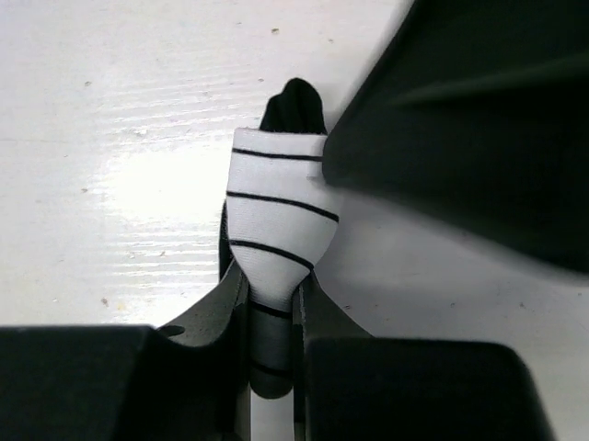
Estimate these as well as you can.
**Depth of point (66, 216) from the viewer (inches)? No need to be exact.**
6

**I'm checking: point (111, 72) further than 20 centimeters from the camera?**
Nope.

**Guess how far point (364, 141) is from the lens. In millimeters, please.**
88

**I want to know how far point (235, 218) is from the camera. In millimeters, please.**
122

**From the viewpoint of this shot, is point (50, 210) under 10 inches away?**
Yep.

